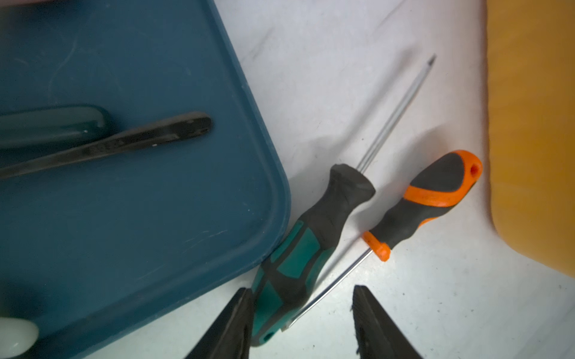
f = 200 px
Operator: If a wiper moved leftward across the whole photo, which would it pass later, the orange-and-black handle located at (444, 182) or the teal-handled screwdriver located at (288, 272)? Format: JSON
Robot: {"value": "the teal-handled screwdriver"}
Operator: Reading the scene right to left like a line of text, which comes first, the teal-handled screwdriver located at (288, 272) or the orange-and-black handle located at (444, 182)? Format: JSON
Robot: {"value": "the orange-and-black handle"}
